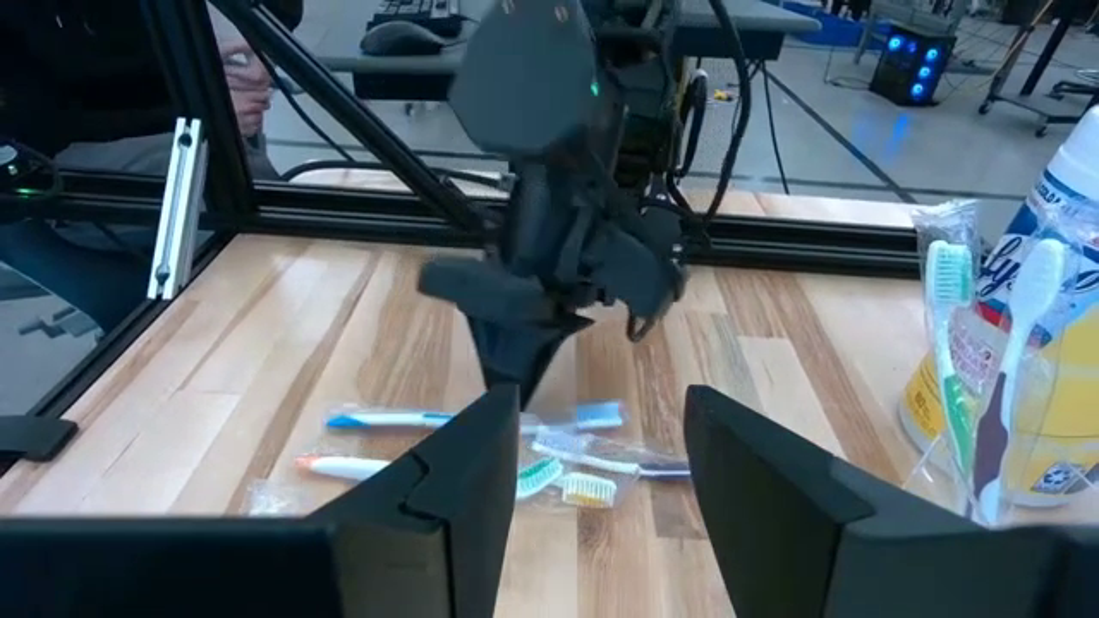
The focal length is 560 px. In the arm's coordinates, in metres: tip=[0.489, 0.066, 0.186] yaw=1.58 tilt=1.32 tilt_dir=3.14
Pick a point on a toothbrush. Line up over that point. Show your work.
Toothbrush: at (1039, 280)
Going straight down, the gripper lands: below the image
Error right in the image ~ 0.178 m
Error up in the image ~ 0.100 m
Image right, in the arm's axes = (cos(yaw), sin(yaw)) = (cos(1.58), sin(1.58)) = (-0.009, 1.000)
Image up, in the arm's axes = (-sin(yaw), cos(yaw)) = (-1.000, -0.009)
Move = error right * image right + error up * image up = 0.178 * (-0.009, 1.000) + 0.100 * (-1.000, -0.009) = (-0.102, 0.177) m
Target = tip + move = (0.489, 0.066) + (-0.102, 0.177) = (0.387, 0.243) m
Length of the move = sqrt((-0.102)**2 + 0.177**2) = 0.204 m
Already lined up (within 0.02 m)? 0.204 >= 0.02, so no
